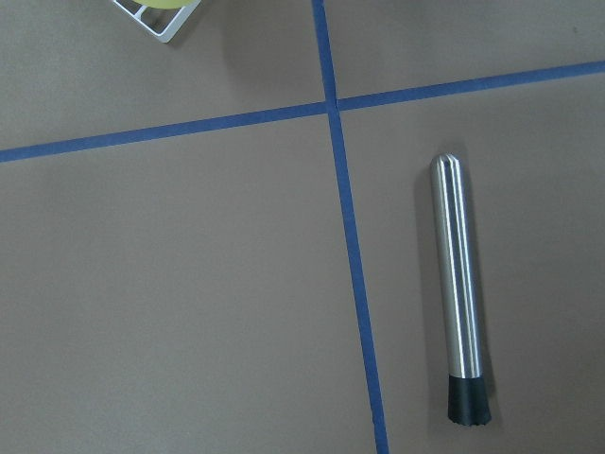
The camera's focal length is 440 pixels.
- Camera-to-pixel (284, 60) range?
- Roughly 36 cm
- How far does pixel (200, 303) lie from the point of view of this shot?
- Roughly 36 cm
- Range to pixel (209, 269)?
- Roughly 36 cm
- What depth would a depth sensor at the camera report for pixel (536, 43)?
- Roughly 35 cm
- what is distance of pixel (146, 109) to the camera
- Roughly 36 cm
